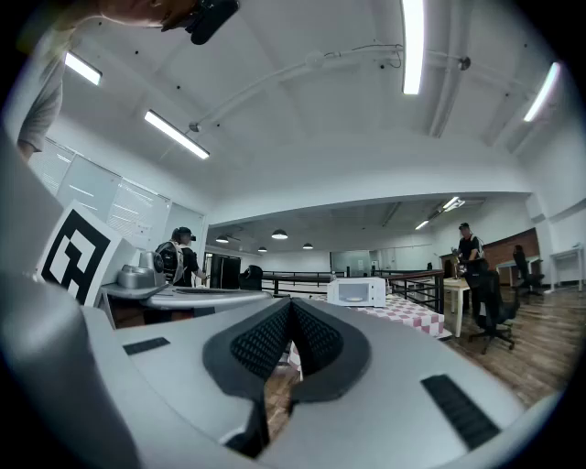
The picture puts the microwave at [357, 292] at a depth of 1.21 m.
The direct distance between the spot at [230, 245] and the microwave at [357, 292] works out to 5.95 m.
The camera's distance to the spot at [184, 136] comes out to 1.49 m.
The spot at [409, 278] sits 1.51 m from the camera.
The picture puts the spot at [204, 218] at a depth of 3.15 m.
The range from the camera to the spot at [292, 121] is 2.26 m.
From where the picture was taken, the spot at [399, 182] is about 1.82 m away.
